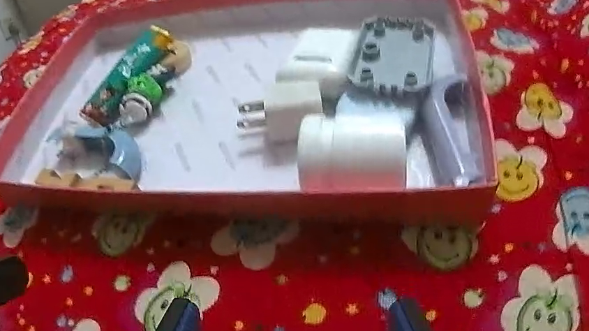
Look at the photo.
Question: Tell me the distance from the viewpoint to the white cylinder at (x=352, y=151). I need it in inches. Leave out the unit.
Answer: 6.6

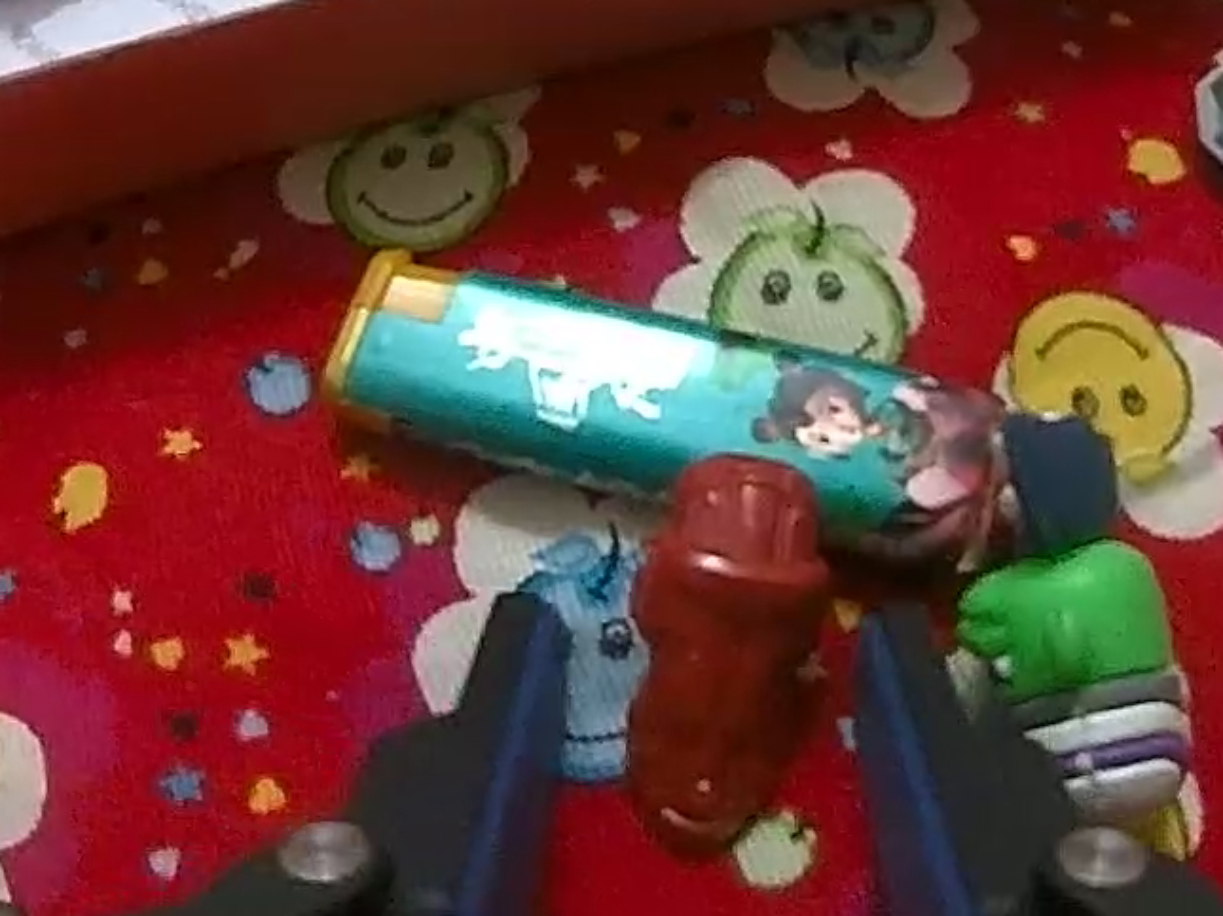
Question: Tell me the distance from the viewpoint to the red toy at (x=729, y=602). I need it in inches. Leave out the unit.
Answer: 4.4

